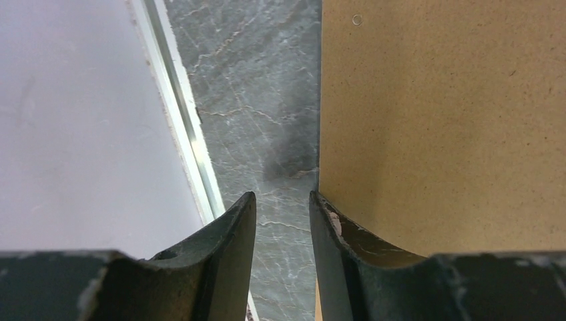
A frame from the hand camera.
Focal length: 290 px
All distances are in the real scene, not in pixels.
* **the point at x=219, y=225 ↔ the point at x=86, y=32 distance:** 173 millimeters
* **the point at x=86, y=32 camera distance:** 185 millimeters
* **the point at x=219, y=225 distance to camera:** 98 millimeters
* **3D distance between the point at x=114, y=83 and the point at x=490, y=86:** 223 millimeters
